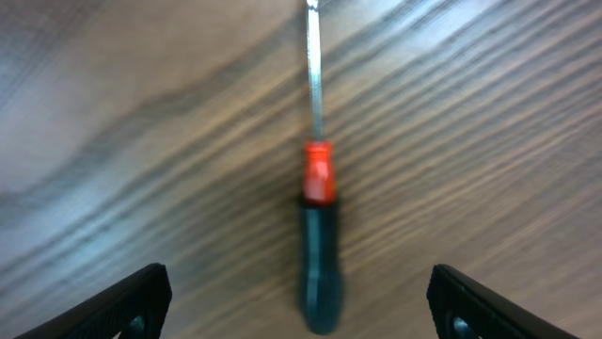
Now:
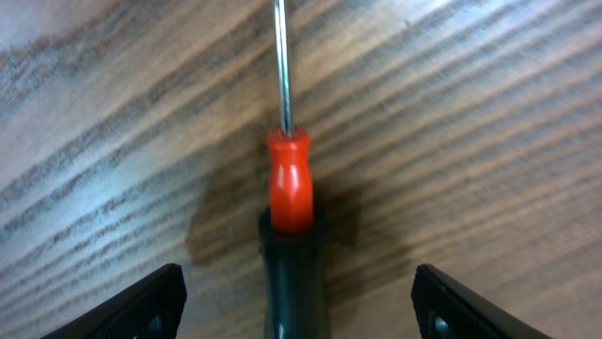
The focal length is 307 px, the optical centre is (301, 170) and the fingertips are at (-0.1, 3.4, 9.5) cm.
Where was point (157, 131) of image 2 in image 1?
[231, 144]
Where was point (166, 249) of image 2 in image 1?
[225, 231]
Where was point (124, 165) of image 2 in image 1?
[204, 169]
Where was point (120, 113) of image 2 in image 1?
[207, 134]
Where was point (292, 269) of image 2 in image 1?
[323, 222]
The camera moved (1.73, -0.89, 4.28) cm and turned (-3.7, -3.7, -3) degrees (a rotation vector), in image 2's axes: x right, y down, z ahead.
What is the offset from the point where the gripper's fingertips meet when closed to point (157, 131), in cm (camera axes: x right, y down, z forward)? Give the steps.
Same point in image 1: (231, 144)
Lens distortion: small
Without the rotation = (231, 144) rotated by (3.7, 3.7, 3) degrees = (253, 121)
Parallax in x = 253 - 157 = 96 px
Pixels from centre = 253 - 301 = -48 px
Depth = (focal length * move right - pixels from centre * move ahead) / parallax = (307 * 1.73 - (-48) * 4.28) / 96 = (531.11 - (-205.44)) / 96 = 736.55 / 96 = 7.7 cm
Right of the camera = (x - centre x) * depth / focal length = (157 - 301) * 7.7 / 307 = -3.6 cm
Down from the camera = (y - centre y) * depth / focal length = (131 - 170) * 7.7 / 307 = -1.0 cm
From the fingertips = (right, down, depth) - fingertips = (-3.6, -1.0, 7.7) - (-0.1, 3.4, 9.5) = (-3.5, -4.4, -1.8) cm
If I closed now, would that point be between the fingertips? no
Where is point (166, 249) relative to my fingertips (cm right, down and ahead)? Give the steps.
Same point in image 1: (225, 231)
Lens distortion: small
Without the rotation = (225, 231) rotated by (3.7, 3.7, 3) degrees = (244, 206)
Parallax in x = 244 - 166 = 78 px
Pixels from centre = 244 - 301 = -57 px
Depth = (focal length * move right - pixels from centre * move ahead) / parallax = (307 * 1.73 - (-57) * 4.28) / 78 = (531.11 - (-243.96)) / 78 = 775.07 / 78 = 9.9 cm
Right of the camera = (x - centre x) * depth / focal length = (166 - 301) * 9.9 / 307 = -4.4 cm
Down from the camera = (y - centre y) * depth / focal length = (249 - 170) * 9.9 / 307 = 2.5 cm
From the fingertips = (right, down, depth) - fingertips = (-4.4, 2.5, 9.9) - (-0.1, 3.4, 9.5) = (-4.3, -0.9, 0.4) cm
If I closed now, would that point be between the fingertips? maybe
